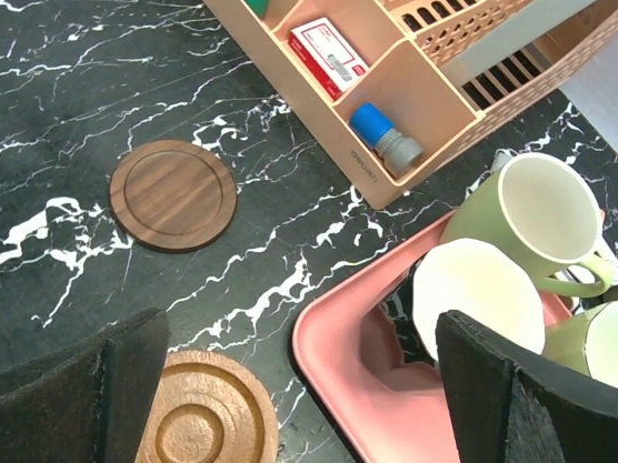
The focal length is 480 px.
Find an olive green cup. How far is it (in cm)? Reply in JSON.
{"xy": [530, 212], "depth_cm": 34.7}
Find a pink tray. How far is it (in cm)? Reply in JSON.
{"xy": [341, 349], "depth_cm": 34.7}
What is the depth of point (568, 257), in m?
0.32
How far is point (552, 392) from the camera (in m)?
0.08
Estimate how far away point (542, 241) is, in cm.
34.5
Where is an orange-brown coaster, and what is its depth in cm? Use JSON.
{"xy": [207, 454], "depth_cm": 29.6}
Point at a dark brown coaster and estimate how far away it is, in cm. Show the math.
Position in the image: (175, 199)
Edge pixels: (110, 196), (236, 196)
Apparent size = 236 − 110 = 126 px
Real size ≈ 8.7 cm
Distance from the camera = focal length × real size ÷ apparent size = 480 × 8.7 ÷ 126 = 33.1 cm
